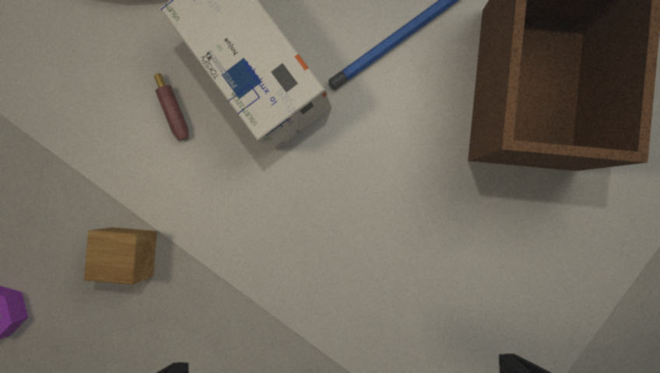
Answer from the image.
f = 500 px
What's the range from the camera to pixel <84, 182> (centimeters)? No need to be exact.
35 centimetres
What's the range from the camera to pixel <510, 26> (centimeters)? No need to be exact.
26 centimetres
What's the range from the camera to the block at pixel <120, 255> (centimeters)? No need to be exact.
32 centimetres
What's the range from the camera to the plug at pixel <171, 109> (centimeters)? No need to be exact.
34 centimetres
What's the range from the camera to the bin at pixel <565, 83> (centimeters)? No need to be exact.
33 centimetres
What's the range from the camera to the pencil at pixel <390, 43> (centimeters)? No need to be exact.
33 centimetres
